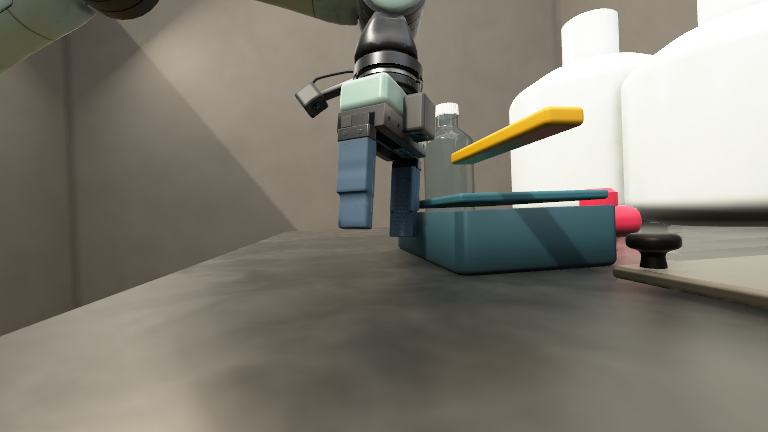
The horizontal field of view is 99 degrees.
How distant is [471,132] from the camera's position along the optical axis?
104.17 inches

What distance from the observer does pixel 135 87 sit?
224.3 centimetres

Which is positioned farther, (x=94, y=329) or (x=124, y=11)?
(x=124, y=11)

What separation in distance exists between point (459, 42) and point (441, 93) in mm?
441

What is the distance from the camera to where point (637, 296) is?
178mm

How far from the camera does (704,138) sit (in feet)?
1.99

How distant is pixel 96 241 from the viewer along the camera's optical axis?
220.3 centimetres

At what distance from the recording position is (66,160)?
2147mm

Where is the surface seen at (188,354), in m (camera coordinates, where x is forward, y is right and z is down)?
(0.122, -0.072, 0.051)

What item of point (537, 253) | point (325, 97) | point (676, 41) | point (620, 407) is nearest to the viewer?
point (620, 407)

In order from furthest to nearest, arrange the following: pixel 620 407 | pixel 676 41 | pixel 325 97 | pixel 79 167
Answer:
pixel 79 167, pixel 676 41, pixel 325 97, pixel 620 407

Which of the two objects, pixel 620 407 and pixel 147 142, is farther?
pixel 147 142

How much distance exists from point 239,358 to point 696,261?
10.47 inches

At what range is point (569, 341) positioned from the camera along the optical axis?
0.12 metres

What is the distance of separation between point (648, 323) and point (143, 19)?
10.071 feet

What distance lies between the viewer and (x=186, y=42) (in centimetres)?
229.7

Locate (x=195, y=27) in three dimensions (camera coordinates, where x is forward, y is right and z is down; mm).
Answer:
(2306, -1313, -1313)

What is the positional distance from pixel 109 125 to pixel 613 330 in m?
2.91

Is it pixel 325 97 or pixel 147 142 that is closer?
pixel 325 97

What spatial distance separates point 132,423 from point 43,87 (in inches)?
113.23

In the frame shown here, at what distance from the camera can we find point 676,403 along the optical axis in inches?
3.20

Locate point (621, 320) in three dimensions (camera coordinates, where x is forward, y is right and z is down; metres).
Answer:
(0.141, 0.101, 0.045)

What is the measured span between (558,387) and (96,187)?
9.488 feet
